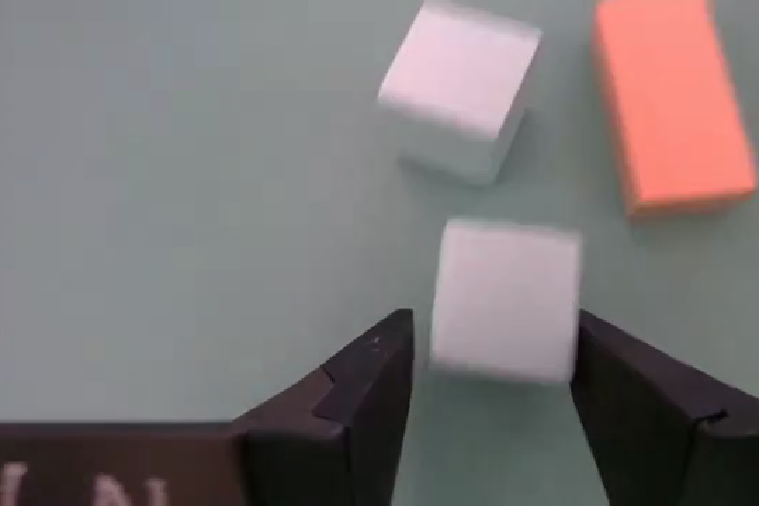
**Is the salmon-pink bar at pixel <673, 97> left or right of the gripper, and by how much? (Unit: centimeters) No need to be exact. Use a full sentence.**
In the left-right direction, the salmon-pink bar at pixel <673, 97> is displaced from the claw by 5 cm to the right.

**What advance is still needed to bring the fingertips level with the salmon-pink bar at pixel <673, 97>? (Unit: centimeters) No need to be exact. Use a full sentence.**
Moving straight along its axis, the tool tip reaches the level of the salmon-pink bar at pixel <673, 97> after 3 cm.

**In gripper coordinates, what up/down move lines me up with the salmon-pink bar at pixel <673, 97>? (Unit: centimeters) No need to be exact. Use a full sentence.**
In the end effector's frame, the vertical correction needed to align with the salmon-pink bar at pixel <673, 97> is 5 cm up.

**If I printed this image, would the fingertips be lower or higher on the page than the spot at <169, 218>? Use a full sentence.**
In the image, the fingertips appear lower than the spot at <169, 218>.

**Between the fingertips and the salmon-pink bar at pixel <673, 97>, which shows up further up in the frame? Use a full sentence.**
The salmon-pink bar at pixel <673, 97> is further up in the frame.

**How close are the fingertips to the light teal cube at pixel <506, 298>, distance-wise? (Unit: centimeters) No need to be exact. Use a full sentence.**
Distance from the claw tips to the light teal cube at pixel <506, 298> is estimated at 2 cm.

